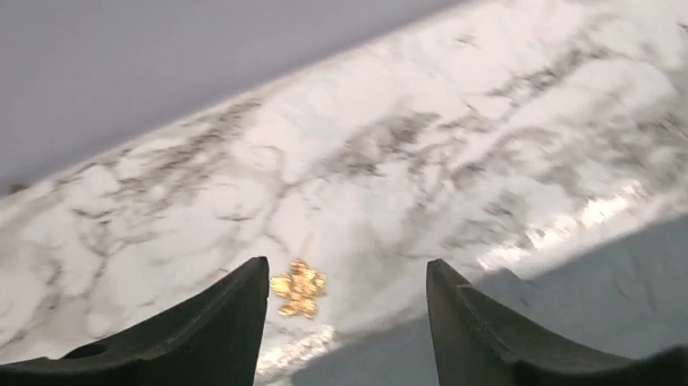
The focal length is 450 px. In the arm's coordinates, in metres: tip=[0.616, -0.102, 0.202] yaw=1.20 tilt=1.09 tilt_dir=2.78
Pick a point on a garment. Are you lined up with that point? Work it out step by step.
Garment: pixel (643, 294)
Going straight down, the gripper lands at: (363, 290)
Offset right in the picture ≈ 0.196 m
Offset up in the picture ≈ -0.005 m
Picture right, in the arm's axes = (cos(yaw), sin(yaw)) = (cos(1.20), sin(1.20)) = (0.362, 0.932)
Picture up, in the arm's axes = (-sin(yaw), cos(yaw)) = (-0.932, 0.362)
Move = offset right · picture right + offset up · picture up = 0.196 · (0.362, 0.932) + (-0.005) · (-0.932, 0.362) = (0.076, 0.181) m
Target = tip + move = (0.616, -0.102) + (0.076, 0.181) = (0.692, 0.079) m
Length of the move = √(0.076² + 0.181²) = 0.196 m
Lined up (within 0.02 m)? 0.196 ≥ 0.02, so no
